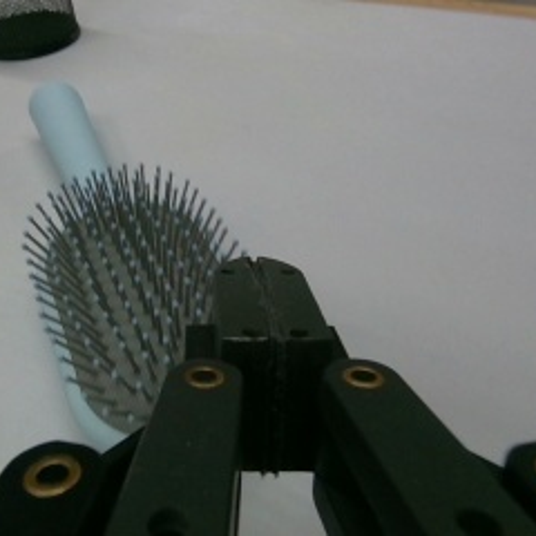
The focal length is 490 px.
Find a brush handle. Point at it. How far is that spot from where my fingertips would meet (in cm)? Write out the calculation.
Where the fingertips would meet: pixel (249, 296), depth ≈ 11.2 cm
Brush handle: pixel (56, 106), depth ≈ 25.5 cm
Ahead = object depth - fingertip depth = 25.5 - 11.2 = 14.3 cm
Right of the fingertips ≈ -9.0 cm
Down from the fingertips ≈ -9.2 cm
Total distance = √(ahead² + right² + down²) = √(14.3² + (-9.0)² + (-9.2)²) = 19.2 cm
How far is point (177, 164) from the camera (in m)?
0.261
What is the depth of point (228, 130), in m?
0.281
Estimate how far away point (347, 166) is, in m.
0.252
